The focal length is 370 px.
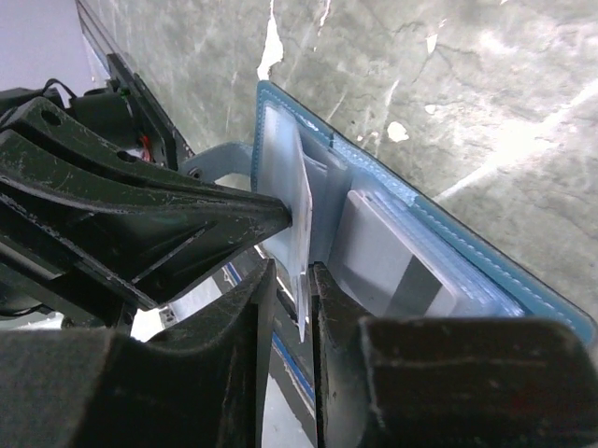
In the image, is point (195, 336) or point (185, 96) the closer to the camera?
point (195, 336)

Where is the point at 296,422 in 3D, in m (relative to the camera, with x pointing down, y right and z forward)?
(0.160, -0.007, 0.290)

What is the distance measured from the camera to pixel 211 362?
0.05m

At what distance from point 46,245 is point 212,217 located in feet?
0.21

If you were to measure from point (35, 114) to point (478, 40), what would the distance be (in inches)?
6.40

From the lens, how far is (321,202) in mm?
143

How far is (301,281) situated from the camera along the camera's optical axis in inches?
6.80

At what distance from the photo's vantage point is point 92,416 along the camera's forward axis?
0.03m

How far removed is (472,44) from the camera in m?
0.09

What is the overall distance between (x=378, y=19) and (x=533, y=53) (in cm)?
4.9

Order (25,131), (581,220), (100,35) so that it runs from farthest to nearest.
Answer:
(100,35)
(25,131)
(581,220)

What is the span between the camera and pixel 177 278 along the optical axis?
7.24 inches

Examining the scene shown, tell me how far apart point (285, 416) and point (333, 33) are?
0.30 metres

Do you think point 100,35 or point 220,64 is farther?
point 100,35

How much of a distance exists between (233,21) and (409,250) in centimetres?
15.1

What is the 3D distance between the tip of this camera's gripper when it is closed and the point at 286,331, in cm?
12.2

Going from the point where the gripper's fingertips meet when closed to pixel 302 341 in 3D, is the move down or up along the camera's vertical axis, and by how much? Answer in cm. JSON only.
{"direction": "down", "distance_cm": 5.6}

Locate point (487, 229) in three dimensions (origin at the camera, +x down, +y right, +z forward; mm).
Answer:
(2, 52, 105)

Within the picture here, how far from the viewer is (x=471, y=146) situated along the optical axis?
0.331 ft

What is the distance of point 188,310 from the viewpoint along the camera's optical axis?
0.56 metres

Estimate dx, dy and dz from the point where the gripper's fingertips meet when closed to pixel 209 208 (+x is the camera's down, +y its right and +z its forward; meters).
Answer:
(-0.023, -0.040, 0.014)

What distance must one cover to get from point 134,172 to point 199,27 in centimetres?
11.4

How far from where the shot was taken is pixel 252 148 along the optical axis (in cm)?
20.4

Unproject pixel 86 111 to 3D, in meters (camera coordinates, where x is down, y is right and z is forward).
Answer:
(-0.110, -0.220, 0.365)

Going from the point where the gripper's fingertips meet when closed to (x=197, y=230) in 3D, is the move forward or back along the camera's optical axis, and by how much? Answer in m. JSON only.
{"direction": "forward", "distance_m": 0.020}

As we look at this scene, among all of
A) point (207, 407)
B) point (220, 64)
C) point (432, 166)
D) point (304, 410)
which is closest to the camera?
point (207, 407)
